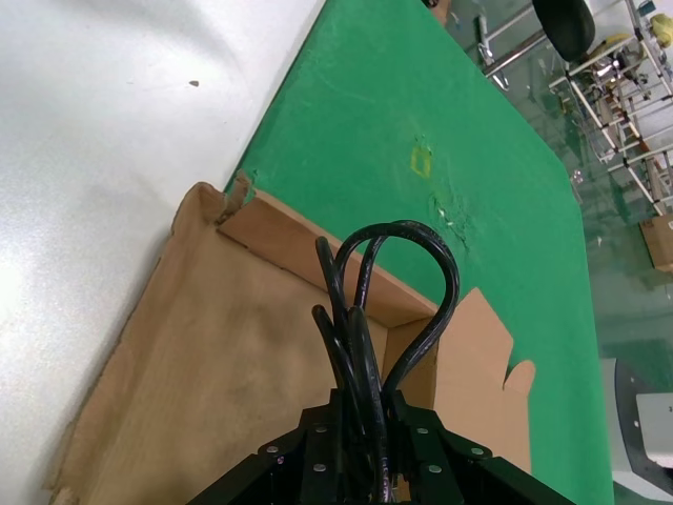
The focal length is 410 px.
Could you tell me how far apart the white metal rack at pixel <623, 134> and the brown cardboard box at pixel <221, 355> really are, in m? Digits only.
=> 4.987
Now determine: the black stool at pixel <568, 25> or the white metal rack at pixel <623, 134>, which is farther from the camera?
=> white metal rack
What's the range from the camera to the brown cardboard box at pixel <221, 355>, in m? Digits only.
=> 0.254
